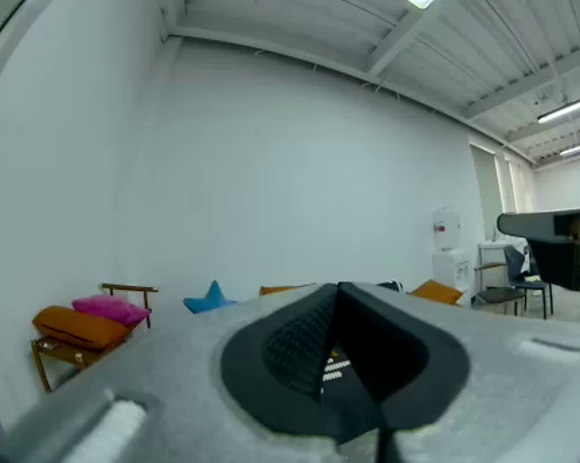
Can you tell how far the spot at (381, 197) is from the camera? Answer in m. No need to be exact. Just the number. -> 1.7
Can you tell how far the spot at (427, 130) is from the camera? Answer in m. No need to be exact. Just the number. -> 1.9
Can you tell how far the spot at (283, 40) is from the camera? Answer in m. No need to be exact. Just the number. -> 1.3
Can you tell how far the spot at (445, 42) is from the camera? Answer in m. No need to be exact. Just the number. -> 1.0
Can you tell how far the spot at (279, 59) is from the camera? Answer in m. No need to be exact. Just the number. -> 1.5
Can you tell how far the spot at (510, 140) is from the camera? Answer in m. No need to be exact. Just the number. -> 2.3
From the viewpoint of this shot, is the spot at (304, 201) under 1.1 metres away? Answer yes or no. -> No
